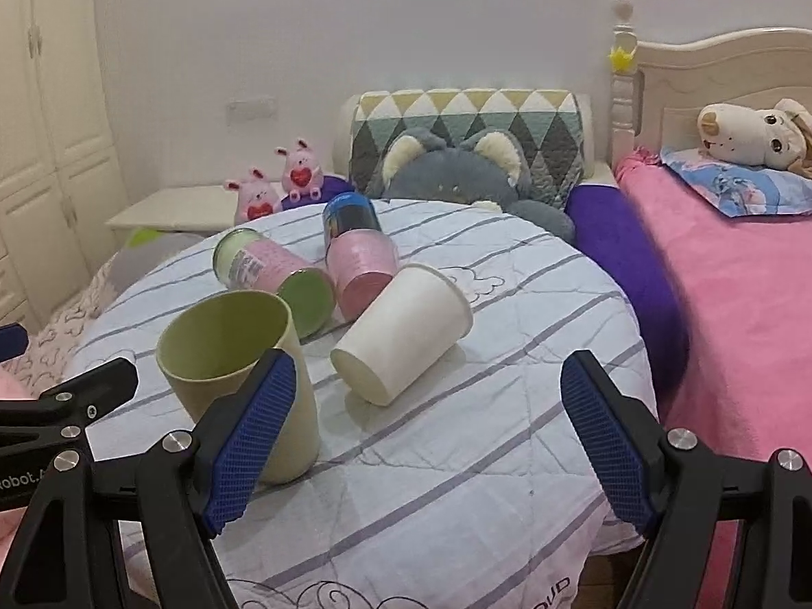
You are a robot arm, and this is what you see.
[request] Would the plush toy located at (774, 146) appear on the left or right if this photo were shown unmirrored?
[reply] right
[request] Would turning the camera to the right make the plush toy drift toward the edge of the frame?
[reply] no
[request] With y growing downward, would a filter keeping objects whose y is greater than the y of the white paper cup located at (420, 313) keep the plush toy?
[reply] no
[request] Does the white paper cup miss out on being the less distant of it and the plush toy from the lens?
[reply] no
